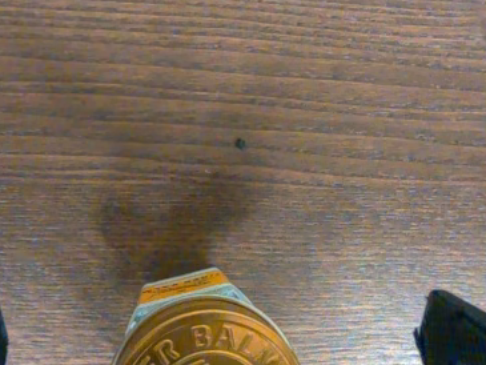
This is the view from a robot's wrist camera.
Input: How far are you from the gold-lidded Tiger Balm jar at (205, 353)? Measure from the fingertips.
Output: About 0.5 inches
